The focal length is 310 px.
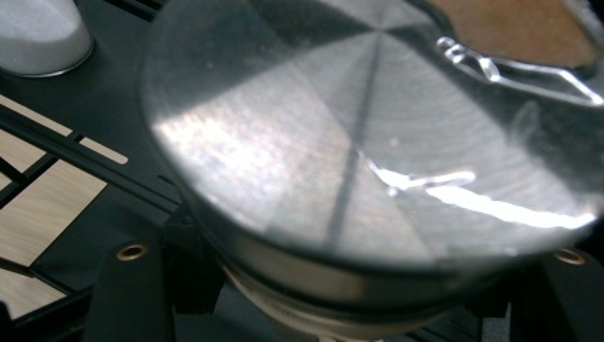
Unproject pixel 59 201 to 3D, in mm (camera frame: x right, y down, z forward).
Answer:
(-389, 50, 494)

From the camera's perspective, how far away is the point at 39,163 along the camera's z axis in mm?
502

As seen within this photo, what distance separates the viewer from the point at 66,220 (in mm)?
481

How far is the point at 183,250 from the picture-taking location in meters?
0.081

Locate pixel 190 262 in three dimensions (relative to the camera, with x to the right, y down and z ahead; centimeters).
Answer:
(-2.9, 2.4, 8.1)

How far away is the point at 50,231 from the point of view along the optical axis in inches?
18.45

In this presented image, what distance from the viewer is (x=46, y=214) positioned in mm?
480

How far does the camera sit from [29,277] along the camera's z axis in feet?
1.429

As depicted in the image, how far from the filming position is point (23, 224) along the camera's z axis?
1.534 feet

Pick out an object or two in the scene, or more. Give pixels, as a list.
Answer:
- brushed metal lid [371, 136]

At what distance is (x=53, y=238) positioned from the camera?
0.464 m
